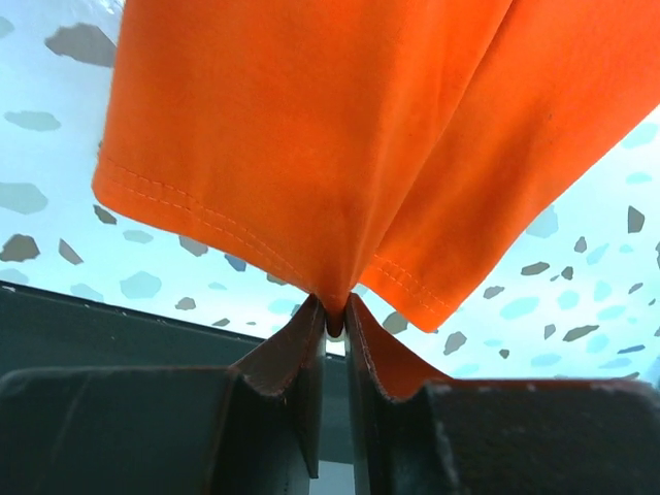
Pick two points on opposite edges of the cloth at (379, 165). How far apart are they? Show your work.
Actual span ≈ 17.8 cm
Edges: (98, 165), (590, 165)
Apparent span = 590 - 98 = 492 px
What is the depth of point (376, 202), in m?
0.145
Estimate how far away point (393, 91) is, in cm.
12.3
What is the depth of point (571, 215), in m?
0.179
